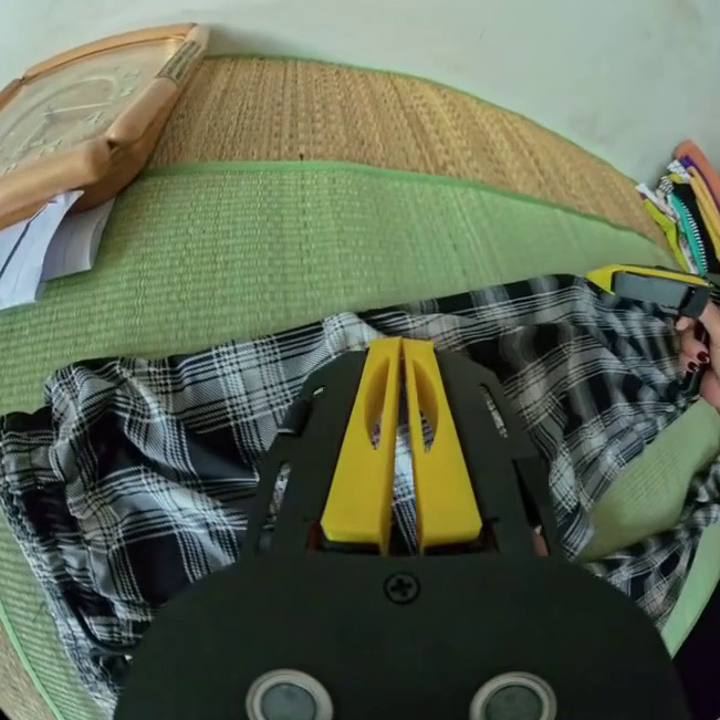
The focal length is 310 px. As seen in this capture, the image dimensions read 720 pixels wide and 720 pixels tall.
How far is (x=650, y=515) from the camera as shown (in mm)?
215

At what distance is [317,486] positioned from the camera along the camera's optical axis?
72 mm

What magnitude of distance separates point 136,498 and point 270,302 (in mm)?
146

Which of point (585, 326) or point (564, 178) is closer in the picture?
point (585, 326)

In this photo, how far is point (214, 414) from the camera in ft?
0.550

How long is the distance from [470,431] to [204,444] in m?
0.142

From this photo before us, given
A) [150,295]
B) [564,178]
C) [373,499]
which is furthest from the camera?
[564,178]

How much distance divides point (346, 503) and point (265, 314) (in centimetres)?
15.7

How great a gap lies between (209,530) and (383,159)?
340 millimetres

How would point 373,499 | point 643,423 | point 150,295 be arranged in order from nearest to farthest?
point 373,499 → point 150,295 → point 643,423

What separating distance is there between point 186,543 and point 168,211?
0.746 ft

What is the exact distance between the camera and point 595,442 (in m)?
0.227

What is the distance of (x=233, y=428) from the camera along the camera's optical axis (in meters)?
0.168

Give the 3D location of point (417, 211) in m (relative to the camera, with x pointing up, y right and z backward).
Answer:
(0.136, 0.050, -0.264)

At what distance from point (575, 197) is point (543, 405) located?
38.6 cm

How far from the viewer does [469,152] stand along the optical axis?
0.328 m

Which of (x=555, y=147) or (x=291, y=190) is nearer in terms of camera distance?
(x=291, y=190)

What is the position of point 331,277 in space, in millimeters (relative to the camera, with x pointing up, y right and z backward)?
(59, -21, -219)

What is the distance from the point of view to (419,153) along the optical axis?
0.981 feet

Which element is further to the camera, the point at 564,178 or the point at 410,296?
the point at 564,178

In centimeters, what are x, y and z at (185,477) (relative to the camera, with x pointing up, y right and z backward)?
(-6.4, -9.8, -15.2)

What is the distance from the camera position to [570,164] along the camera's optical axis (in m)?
0.421

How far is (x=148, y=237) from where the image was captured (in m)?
0.194
